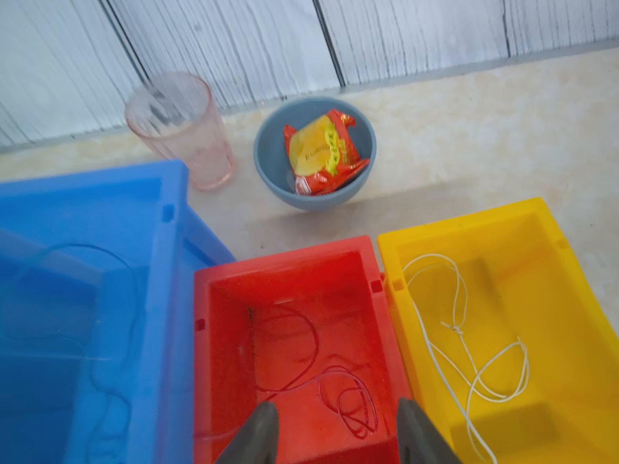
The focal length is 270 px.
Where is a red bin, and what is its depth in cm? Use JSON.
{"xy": [297, 339], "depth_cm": 22.7}
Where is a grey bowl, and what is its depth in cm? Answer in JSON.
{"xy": [297, 113], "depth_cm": 27.6}
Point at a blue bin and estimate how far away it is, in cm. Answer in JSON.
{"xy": [84, 251], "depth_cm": 20.2}
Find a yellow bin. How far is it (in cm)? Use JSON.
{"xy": [586, 422], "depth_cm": 17.5}
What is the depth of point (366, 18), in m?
0.288
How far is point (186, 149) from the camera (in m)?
0.235
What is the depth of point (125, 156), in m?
0.315
